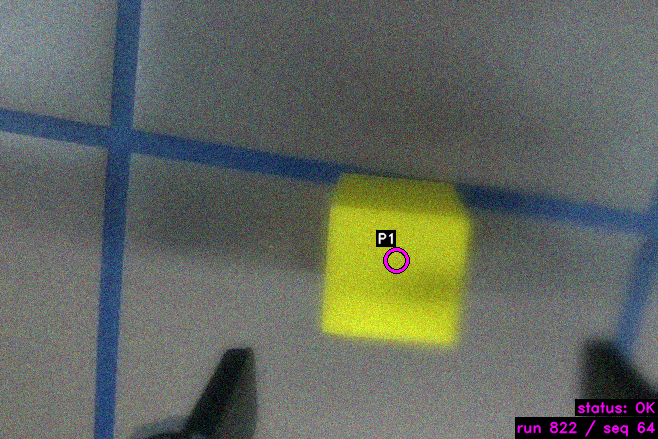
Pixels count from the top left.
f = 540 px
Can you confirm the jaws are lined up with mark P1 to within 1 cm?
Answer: no
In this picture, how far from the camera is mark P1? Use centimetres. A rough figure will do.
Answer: 18
